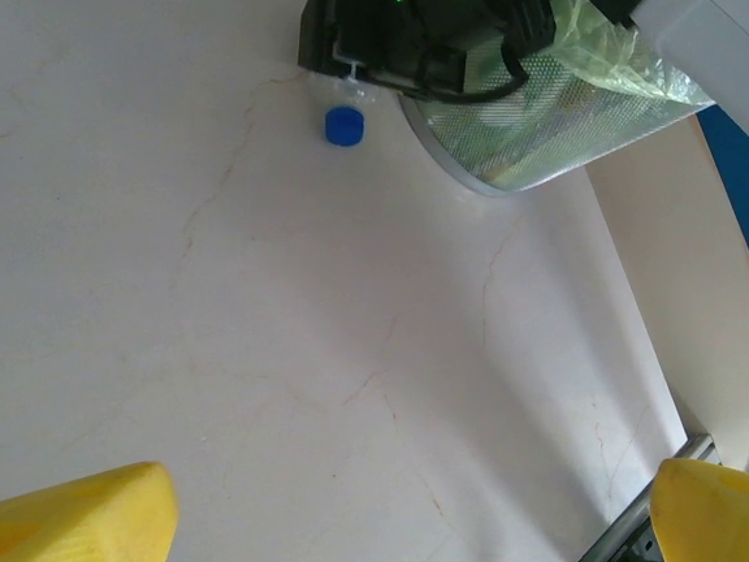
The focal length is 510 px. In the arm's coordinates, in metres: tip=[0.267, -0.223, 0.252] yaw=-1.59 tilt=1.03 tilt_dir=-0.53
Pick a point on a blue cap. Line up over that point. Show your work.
Blue cap: at (342, 125)
Where the gripper would land: (126, 505)
Error right in the picture ≈ 0.101 m
Error up in the picture ≈ 0.280 m
Picture right, in the arm's axes = (cos(yaw), sin(yaw)) = (cos(-1.59), sin(-1.59)) = (-0.019, -1.000)
Picture up, in the arm's axes = (-sin(yaw), cos(yaw)) = (1.000, -0.019)
Move = error right * picture right + error up * picture up = 0.101 * (-0.019, -1.000) + 0.280 * (1.000, -0.019) = (0.278, -0.106) m
New position = tip + move = (0.267, -0.223) + (0.278, -0.106) = (0.545, -0.329) m
Distance to move = sqrt(0.278^2 + (-0.106)^2) = 0.298 m
Lined up before moving (within 0.02 m)? 0.298 >= 0.02, so no
